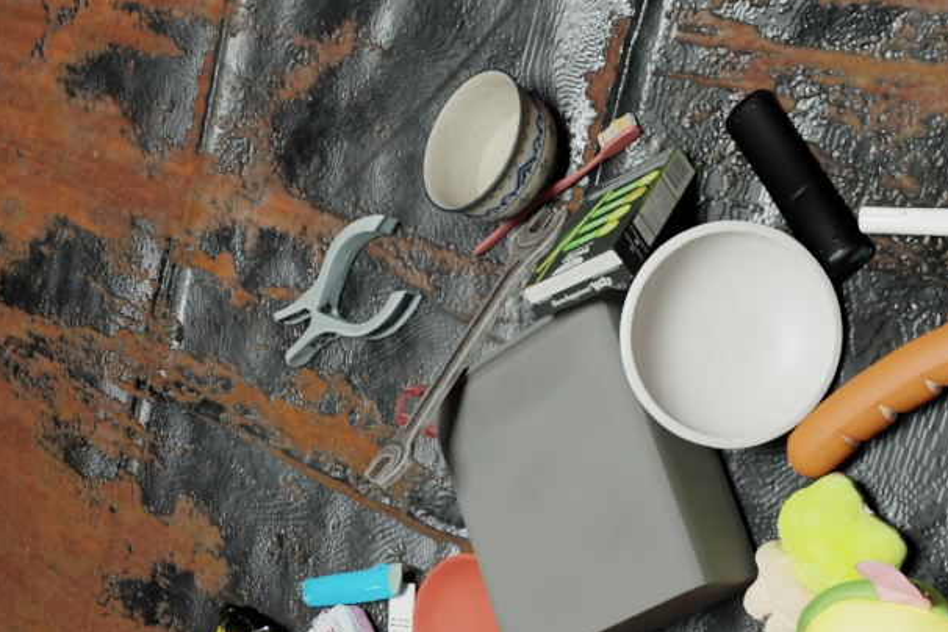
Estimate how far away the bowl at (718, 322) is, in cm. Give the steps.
Edges: (731, 221), (731, 449)
Actual span parallel to the image plane ≈ 15.4 cm
Span in pixels = 449 − 221 = 228 px
Focal length ≈ 1440 px
Depth = focal length × actual span / span in pixels = 1440 × 15.4 / 228 = 97.3 cm
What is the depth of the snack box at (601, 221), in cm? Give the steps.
Edges: (674, 146), (553, 312)
Actual span parallel to the image plane ≈ 14.4 cm
Span in pixels = √((674 − 553)² + (312 − 146)²) = 205 px
Depth = focal length × actual span / span in pixels = 1440 × 14.4 / 205 = 101.2 cm
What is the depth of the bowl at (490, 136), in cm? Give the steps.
Edges: (490, 70), (490, 219)
Actual span parallel to the image plane ≈ 11.5 cm
Span in pixels = 219 − 70 = 149 px
Depth = focal length × actual span / span in pixels = 1440 × 11.5 / 149 = 111.1 cm
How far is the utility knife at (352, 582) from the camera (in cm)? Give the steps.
Edges: (300, 594), (403, 576)
Actual span parallel to the image plane ≈ 9.0 cm
Span in pixels = √((403 − 300)² + (594 − 576)²) = 105 px
Depth = focal length × actual span / span in pixels = 1440 × 9.0 / 105 = 123.4 cm
